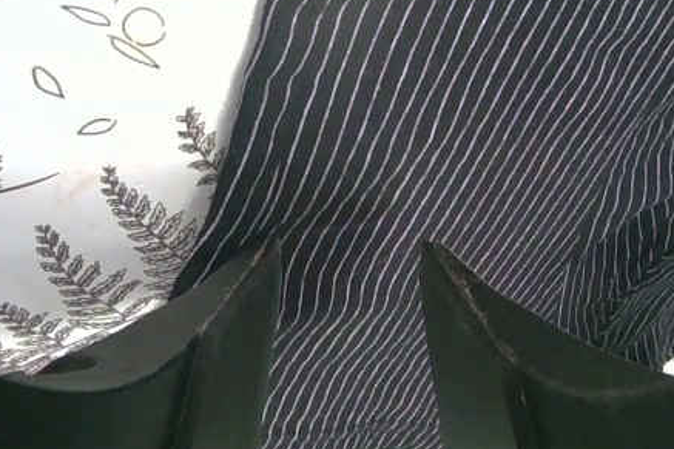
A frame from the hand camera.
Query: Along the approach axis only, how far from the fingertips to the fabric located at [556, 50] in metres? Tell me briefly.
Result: 0.043 m more.
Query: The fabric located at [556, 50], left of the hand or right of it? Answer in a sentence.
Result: It's right for the fabric located at [556, 50].
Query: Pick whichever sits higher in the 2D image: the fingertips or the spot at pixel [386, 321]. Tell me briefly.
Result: The fingertips are higher in the 2D image.
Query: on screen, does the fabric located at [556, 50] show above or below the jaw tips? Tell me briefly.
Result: In the frame, the fabric located at [556, 50] is above the jaw tips.
